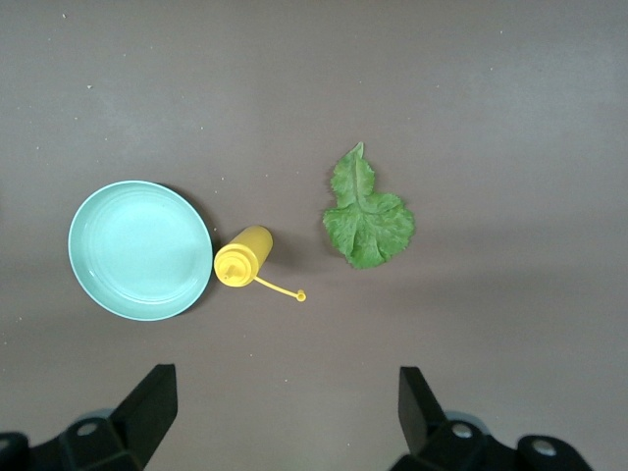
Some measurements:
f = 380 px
Q1. Across the image, toward the green lettuce leaf seen at (369,226), which way does the mint-green plate seen at (138,240) need to go? Left or right?
A1. right

Q2. What horizontal direction, left or right, takes the yellow squeeze bottle seen at (238,262) to the green lettuce leaf seen at (369,226) in this picture?
A2. right

Q3. Is the mint-green plate seen at (138,240) narrower than a width of 9 cm?
A3. no

